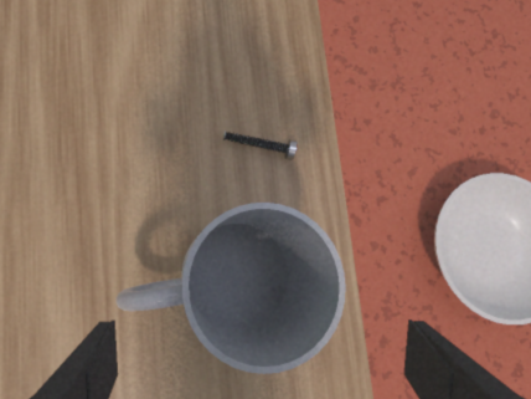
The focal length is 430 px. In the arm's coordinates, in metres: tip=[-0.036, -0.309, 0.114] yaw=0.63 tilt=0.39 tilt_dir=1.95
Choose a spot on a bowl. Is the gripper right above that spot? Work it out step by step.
Bowl: pixel (505, 249)
Spot straight below the gripper: (214, 293)
Gap right in the picture ≈ 0.223 m
Gap up in the picture ≈ 0.031 m
Picture right, in the arm's axes = (cos(yaw), sin(yaw)) = (cos(0.63), sin(0.63)) = (0.808, 0.589)
Picture up, in the arm's axes = (-sin(yaw), cos(yaw)) = (-0.589, 0.808)
Move = gap right × picture right + gap up × picture up = 0.223 × (0.808, 0.589) + 0.031 × (-0.589, 0.808) = (0.162, 0.156) m
Goal = tip + move = (-0.036, -0.309) + (0.162, 0.156) = (0.126, -0.153) m
Length of the move = √(0.162² + 0.156²) = 0.225 m
Lined up (within 0.02 m)? 0.225 ≥ 0.02, so no
